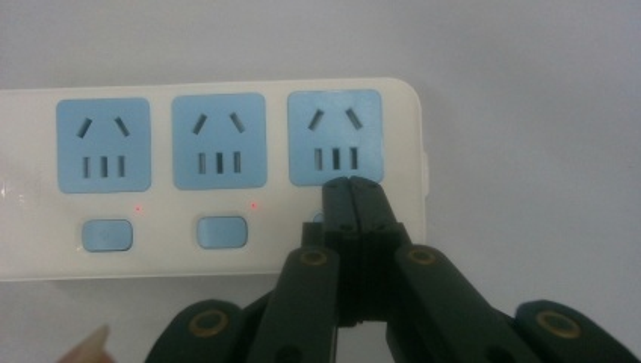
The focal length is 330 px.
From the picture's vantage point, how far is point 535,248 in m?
0.150

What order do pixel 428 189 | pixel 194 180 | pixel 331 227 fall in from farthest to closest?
pixel 428 189
pixel 194 180
pixel 331 227

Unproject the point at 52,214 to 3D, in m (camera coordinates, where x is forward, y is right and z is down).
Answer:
(0.118, -0.097, 0.011)

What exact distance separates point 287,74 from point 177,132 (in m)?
0.057

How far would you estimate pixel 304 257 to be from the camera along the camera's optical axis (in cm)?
7.4

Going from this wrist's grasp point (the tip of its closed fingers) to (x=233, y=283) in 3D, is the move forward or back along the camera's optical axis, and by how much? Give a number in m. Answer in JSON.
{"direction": "forward", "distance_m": 0.036}

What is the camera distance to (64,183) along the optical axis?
11.8 centimetres

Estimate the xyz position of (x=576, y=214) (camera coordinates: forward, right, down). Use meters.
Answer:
(0.150, 0.119, 0.015)

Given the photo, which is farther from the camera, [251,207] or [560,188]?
[560,188]

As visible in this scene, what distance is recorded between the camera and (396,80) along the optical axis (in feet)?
0.394

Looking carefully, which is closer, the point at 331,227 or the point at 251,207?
the point at 331,227

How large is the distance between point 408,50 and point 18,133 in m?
0.160

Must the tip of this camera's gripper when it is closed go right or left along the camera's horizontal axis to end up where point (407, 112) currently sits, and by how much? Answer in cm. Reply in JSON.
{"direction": "right", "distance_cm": 2.3}

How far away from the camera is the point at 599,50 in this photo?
151 millimetres

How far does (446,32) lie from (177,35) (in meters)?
0.123

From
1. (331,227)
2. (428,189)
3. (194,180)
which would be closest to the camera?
(331,227)

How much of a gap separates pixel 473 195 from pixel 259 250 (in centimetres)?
9.9

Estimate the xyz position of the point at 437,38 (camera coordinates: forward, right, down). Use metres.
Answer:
(0.150, 0.055, -0.066)

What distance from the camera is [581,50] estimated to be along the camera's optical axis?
0.496ft

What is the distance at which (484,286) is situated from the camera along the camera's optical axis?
14.9cm

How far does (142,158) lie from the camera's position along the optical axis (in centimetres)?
11.8

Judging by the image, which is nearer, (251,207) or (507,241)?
(251,207)

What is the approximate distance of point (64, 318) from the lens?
5.78 inches

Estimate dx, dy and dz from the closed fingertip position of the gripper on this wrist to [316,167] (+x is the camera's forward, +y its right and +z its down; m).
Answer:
(0.006, -0.010, -0.014)

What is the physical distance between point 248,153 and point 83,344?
0.391ft

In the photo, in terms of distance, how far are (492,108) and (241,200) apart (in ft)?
0.392

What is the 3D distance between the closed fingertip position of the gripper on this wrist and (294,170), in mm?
23
